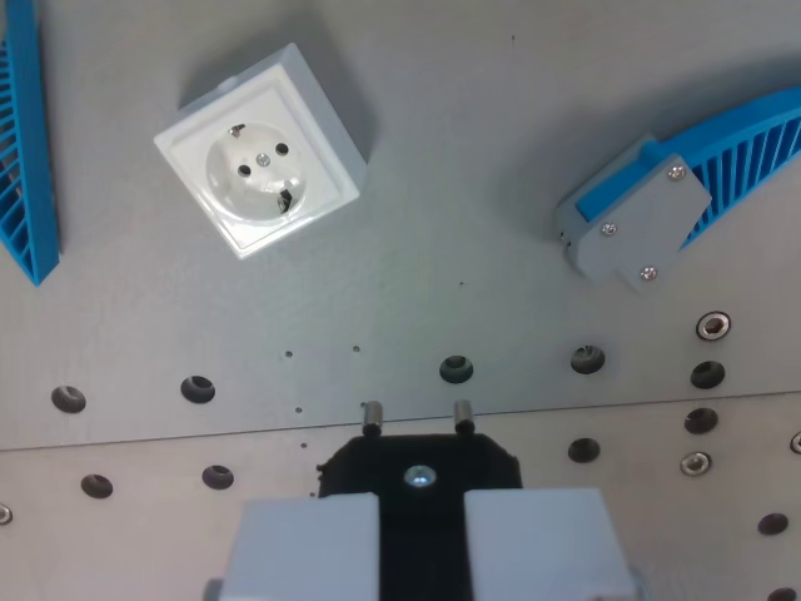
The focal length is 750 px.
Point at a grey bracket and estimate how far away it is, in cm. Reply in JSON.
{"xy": [652, 219], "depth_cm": 32.9}
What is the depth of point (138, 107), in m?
0.34
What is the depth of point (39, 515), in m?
0.45
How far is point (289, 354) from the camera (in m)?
0.40
